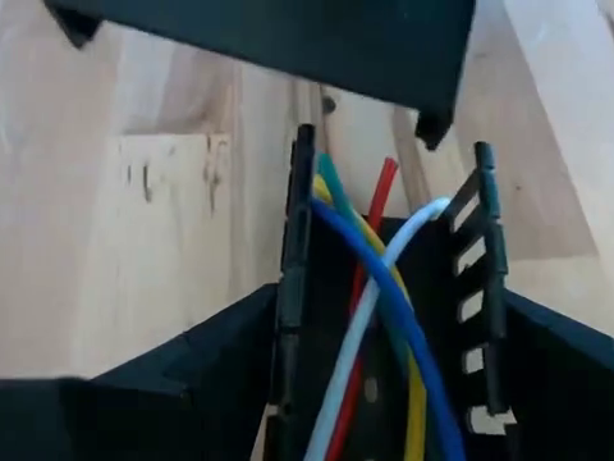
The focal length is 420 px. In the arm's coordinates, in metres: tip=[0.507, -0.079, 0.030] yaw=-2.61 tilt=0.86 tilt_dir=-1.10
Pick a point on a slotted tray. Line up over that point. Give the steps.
Slotted tray: at (484, 295)
Spot straight below the gripper: (381, 312)
Error right in the image: about 0.024 m
Error up in the image: about 0.001 m
Image right, in the arm's axes = (cos(yaw), sin(yaw)) = (cos(-2.61), sin(-2.61)) = (-0.862, -0.507)
Image up, in the arm's axes = (-sin(yaw), cos(yaw)) = (0.507, -0.862)
Move = error right * image right + error up * image up = 0.024 * (-0.862, -0.507) + 0.001 * (0.507, -0.862) = (-0.020, -0.013) m
Goal = tip + move = (0.507, -0.079) + (-0.020, -0.013) = (0.487, -0.092) m
Distance to move = sqrt((-0.020)^2 + (-0.013)^2) = 0.024 m
Lined up to begin with (within 0.02 m)? 0.024 >= 0.02, so no
